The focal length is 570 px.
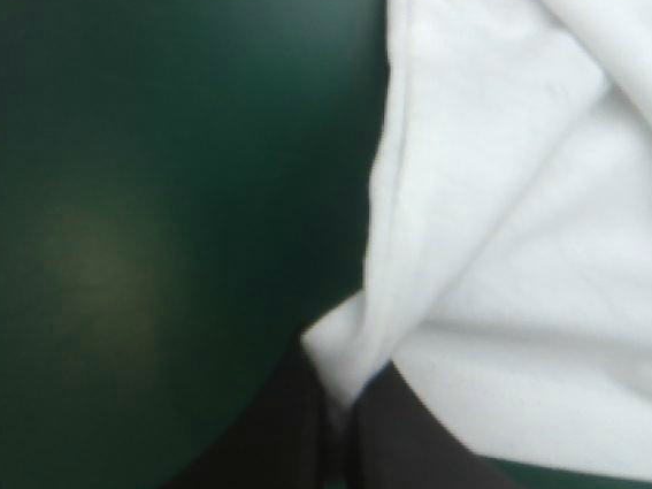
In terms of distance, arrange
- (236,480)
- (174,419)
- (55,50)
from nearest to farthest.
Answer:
(236,480), (55,50), (174,419)

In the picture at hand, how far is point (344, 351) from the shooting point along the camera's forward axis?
0.102 meters

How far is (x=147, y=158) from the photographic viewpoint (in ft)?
0.457

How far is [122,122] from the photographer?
13.6 cm

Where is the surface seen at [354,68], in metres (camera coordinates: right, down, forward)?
(0.007, -0.042, 0.133)

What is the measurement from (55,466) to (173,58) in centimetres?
11.9

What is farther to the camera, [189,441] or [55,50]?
[189,441]

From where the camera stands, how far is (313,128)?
13.7 centimetres

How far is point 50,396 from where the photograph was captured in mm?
161

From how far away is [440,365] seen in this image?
14.9cm

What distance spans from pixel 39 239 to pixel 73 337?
2.8cm

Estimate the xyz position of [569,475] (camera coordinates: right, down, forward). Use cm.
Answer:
(6.9, 6.5, 16.5)

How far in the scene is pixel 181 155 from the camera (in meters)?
0.139

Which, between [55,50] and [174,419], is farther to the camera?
[174,419]

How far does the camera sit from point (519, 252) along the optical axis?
143mm

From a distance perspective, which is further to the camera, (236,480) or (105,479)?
(105,479)

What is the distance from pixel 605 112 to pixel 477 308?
0.193ft

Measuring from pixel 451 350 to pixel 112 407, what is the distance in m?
0.094

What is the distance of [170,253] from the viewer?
5.82 inches

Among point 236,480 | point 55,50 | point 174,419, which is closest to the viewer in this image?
point 236,480

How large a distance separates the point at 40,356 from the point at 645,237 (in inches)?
6.41

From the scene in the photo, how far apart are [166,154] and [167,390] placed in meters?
0.066

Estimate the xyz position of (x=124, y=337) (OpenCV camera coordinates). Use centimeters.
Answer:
(-5.4, 2.5, 15.5)
